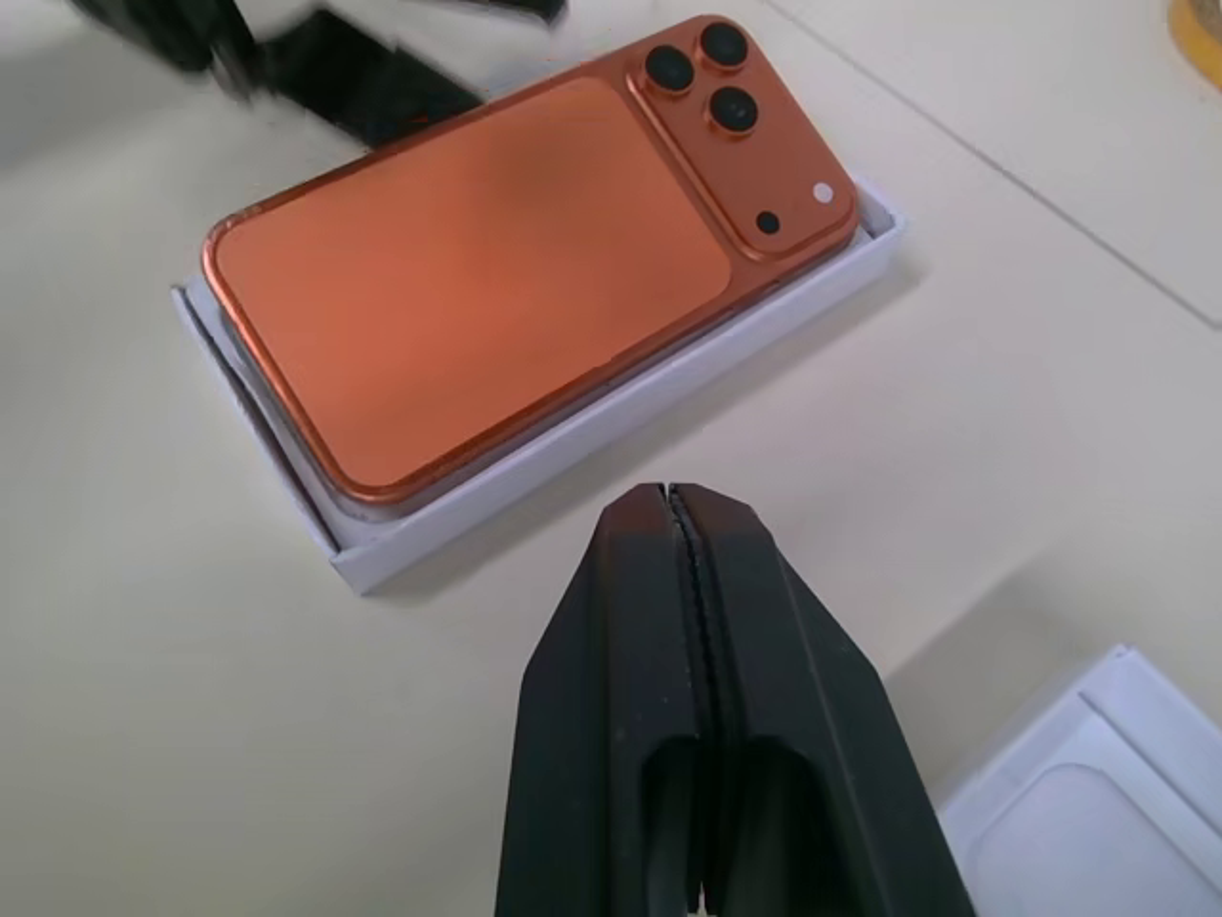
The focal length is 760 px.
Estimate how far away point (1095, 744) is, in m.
0.162
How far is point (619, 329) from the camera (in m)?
0.181
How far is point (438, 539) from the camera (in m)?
0.180
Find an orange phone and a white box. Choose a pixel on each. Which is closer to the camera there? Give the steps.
Orange phone: pixel (634, 253), depth ≈ 18.7 cm
White box: pixel (367, 553), depth ≈ 16.4 cm
Depths: 16.4 < 18.7
Closer: white box
